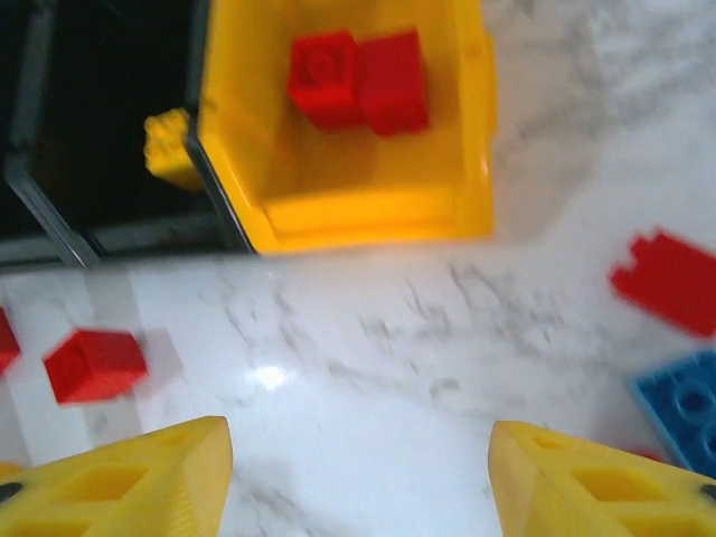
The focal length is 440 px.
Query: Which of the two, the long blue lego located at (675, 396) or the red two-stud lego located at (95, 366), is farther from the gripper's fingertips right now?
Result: the red two-stud lego
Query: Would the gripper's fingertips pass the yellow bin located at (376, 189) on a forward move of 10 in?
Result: yes
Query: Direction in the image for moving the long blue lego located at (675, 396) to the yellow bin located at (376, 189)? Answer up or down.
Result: up
